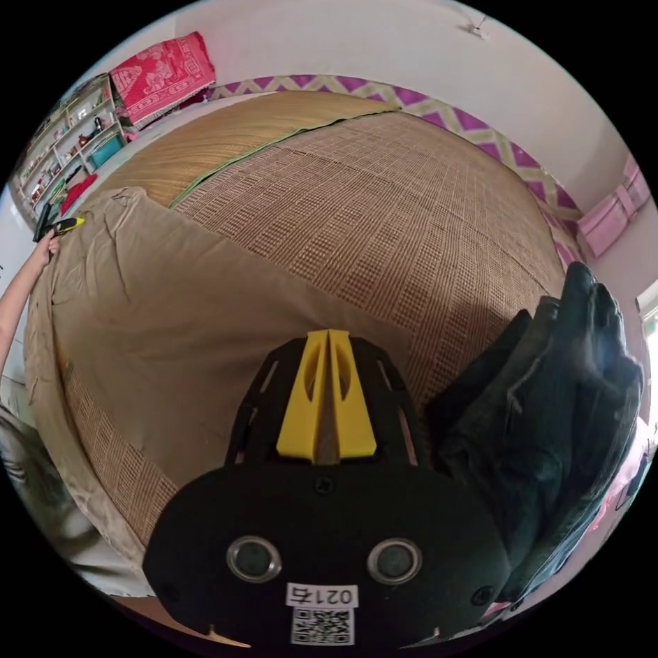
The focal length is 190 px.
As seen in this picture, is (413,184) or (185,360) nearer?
(185,360)

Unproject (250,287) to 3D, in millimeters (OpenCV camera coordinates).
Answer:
(-120, -64, 285)

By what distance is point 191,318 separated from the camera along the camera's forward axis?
0.259 meters

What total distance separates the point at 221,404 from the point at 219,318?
0.399ft

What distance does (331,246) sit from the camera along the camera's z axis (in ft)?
1.053

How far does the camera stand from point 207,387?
0.233 meters

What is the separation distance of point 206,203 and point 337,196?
0.296 meters

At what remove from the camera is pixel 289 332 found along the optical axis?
26.6cm

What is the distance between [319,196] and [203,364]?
1.275 feet

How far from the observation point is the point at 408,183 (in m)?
0.429

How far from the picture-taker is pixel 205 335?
254 mm

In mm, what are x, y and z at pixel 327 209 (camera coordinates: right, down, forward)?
(-3, -242, 358)

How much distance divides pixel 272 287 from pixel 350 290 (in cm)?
11.8

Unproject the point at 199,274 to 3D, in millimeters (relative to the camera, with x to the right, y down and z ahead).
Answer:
(-218, -93, 284)

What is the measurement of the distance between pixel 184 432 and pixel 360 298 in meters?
0.322

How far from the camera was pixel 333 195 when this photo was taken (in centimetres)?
37.5

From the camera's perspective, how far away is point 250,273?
0.961 ft

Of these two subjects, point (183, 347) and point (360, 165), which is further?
point (360, 165)

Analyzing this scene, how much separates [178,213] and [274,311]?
1.186ft

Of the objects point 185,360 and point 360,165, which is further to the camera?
point 360,165

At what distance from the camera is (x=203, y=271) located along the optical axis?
0.941ft
